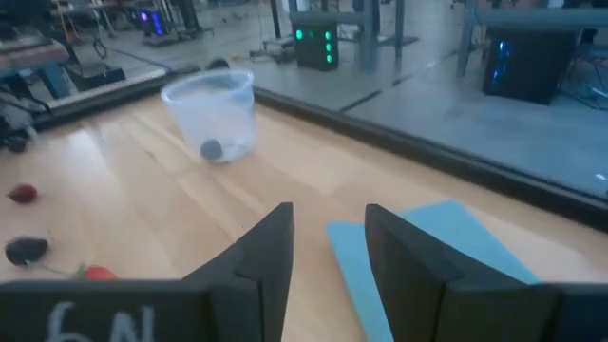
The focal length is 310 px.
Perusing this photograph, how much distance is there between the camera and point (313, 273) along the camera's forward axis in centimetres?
22.0

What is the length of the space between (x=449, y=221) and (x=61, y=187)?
1.375 feet

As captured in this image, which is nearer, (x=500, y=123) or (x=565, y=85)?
(x=500, y=123)

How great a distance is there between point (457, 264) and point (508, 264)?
16.8 centimetres

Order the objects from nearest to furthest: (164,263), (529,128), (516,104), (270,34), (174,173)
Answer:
1. (164,263)
2. (174,173)
3. (529,128)
4. (516,104)
5. (270,34)

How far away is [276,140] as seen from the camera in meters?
0.40

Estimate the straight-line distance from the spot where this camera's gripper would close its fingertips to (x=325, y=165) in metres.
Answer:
0.23

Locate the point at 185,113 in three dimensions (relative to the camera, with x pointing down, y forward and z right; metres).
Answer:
(-0.058, 0.324, -0.122)

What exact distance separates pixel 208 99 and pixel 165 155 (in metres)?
0.13

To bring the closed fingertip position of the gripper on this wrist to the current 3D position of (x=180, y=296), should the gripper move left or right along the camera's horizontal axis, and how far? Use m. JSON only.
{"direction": "left", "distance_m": 0.024}

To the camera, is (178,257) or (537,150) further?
(537,150)

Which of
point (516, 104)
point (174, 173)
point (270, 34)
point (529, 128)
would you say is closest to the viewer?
point (174, 173)

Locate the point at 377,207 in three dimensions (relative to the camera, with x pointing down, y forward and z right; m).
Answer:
(0.013, 0.101, 0.025)

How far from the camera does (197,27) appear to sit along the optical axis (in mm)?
4544

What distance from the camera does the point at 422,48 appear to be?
3.51 m

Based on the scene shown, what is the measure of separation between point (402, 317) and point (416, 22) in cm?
487.2

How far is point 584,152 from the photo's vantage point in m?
1.63

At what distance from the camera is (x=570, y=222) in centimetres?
22.6

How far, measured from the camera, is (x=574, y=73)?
2.41m

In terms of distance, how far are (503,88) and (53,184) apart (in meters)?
2.74

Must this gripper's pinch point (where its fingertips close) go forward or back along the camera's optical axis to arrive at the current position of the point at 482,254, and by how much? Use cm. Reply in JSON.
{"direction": "forward", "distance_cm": 9.5}

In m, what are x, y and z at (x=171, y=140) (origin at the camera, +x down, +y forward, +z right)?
(-0.041, 0.437, -0.185)

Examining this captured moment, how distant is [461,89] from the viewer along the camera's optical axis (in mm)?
2503

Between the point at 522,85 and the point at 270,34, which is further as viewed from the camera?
the point at 270,34

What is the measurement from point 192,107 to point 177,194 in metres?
0.09

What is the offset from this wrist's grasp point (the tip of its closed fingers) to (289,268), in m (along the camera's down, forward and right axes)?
(0.010, -0.021, -0.014)

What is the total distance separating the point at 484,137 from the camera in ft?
6.12
